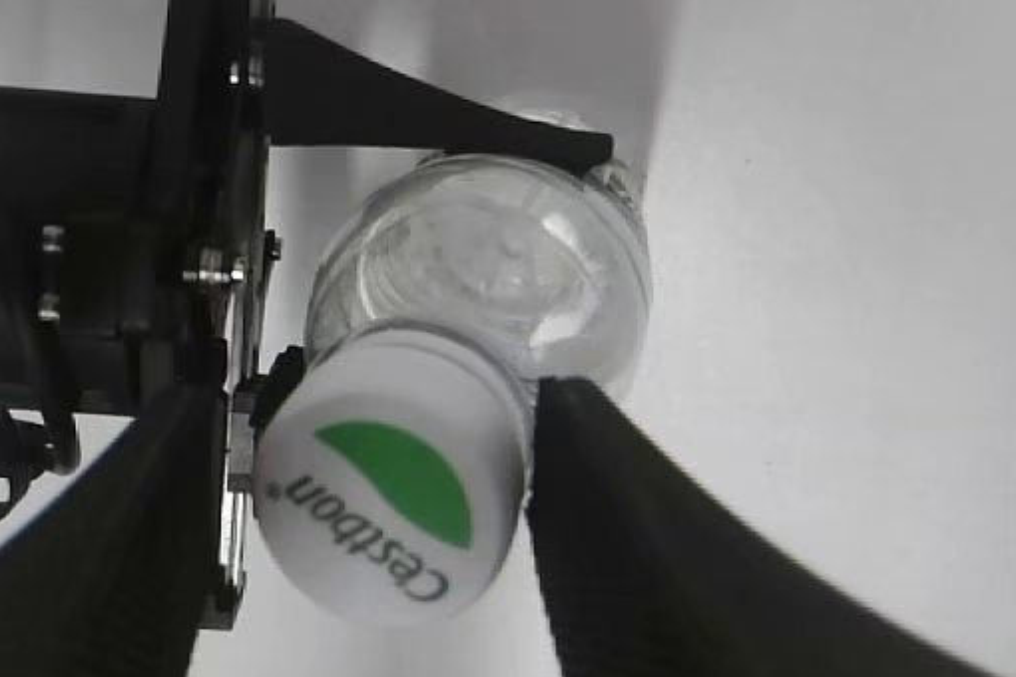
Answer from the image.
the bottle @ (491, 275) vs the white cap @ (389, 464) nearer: white cap
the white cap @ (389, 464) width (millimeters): 31
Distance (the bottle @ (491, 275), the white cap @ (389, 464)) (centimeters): 6
